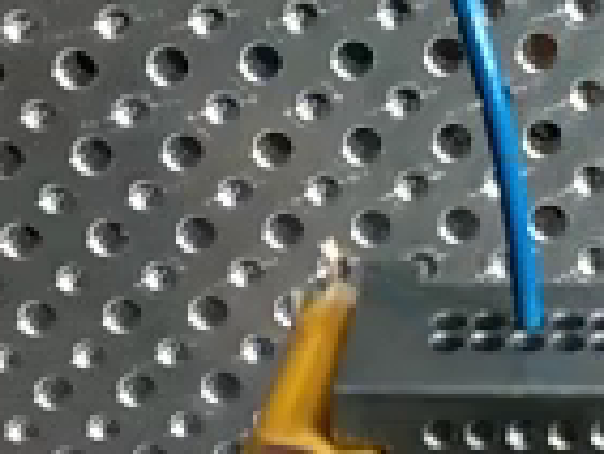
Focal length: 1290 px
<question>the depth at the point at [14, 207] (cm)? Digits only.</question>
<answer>31.0</answer>
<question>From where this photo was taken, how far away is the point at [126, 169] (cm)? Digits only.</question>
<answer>30.0</answer>
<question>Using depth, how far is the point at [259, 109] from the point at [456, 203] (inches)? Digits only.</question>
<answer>1.9</answer>
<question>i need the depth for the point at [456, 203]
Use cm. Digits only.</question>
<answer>28.8</answer>
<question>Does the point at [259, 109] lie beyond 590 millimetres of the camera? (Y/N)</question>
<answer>N</answer>
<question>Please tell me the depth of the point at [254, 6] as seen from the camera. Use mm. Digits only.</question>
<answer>278</answer>
